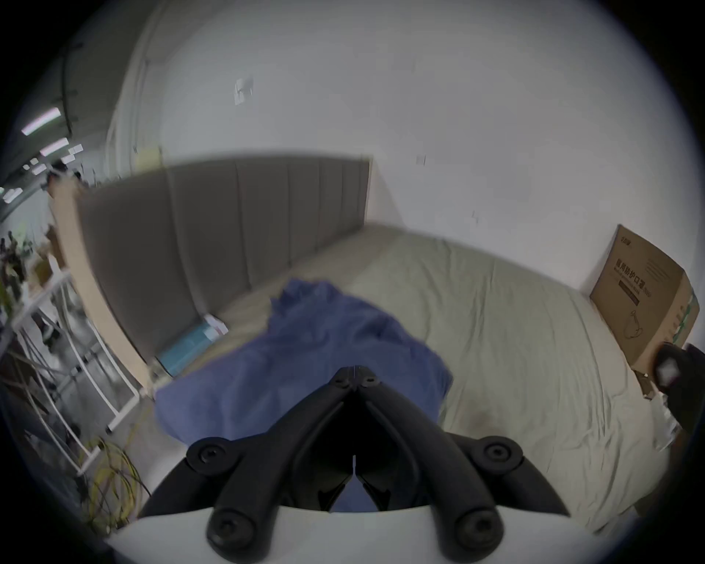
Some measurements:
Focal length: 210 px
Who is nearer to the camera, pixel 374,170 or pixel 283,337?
pixel 283,337
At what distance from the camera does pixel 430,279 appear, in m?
0.631 metres
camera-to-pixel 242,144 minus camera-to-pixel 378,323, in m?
0.859 metres
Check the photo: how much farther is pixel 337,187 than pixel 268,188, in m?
0.282 metres
